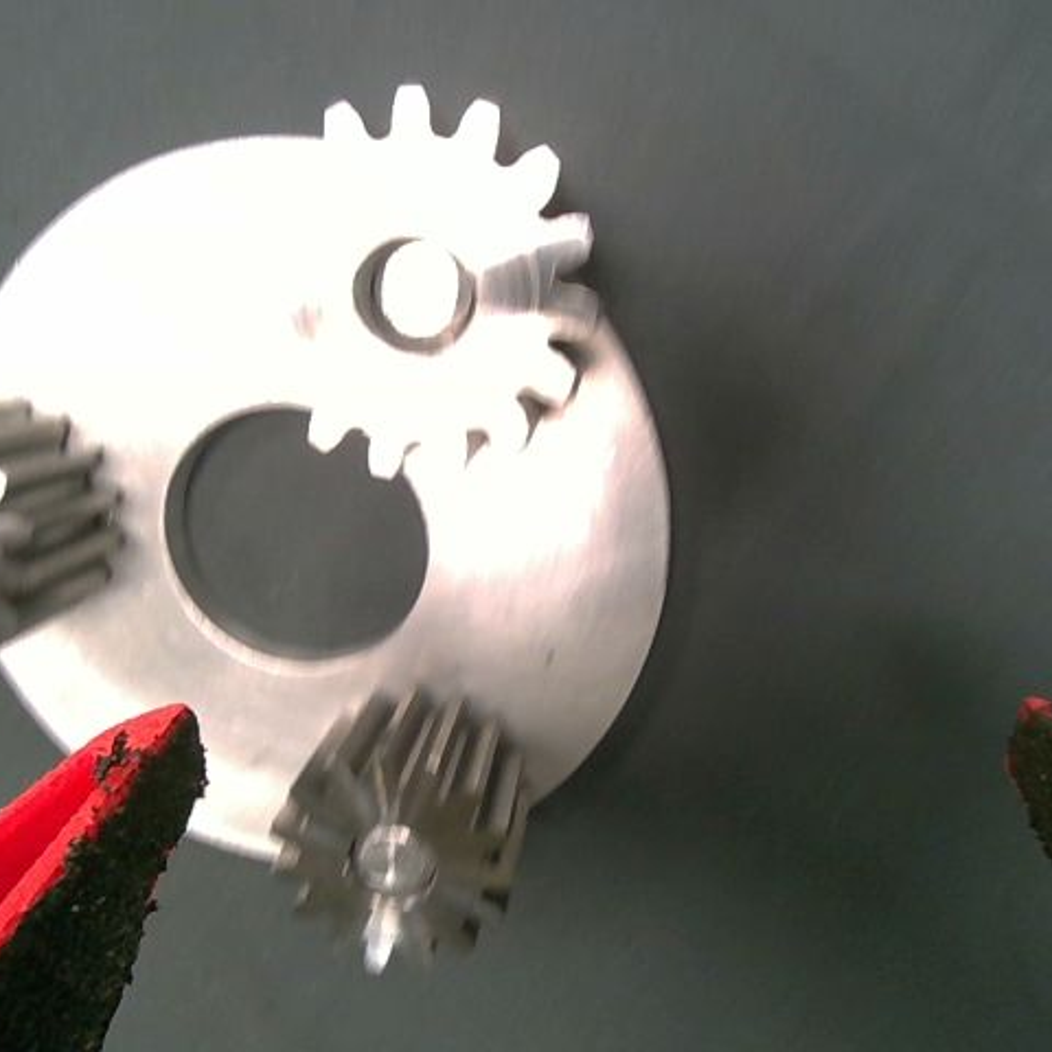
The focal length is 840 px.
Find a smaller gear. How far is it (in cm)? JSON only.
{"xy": [402, 822], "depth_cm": 13.1}
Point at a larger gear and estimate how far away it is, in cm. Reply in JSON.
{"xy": [435, 327], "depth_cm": 13.3}
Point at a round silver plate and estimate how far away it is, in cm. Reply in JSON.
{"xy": [143, 323], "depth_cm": 14.3}
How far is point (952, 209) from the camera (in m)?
0.133
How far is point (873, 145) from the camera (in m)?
0.132
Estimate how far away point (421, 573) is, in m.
0.156
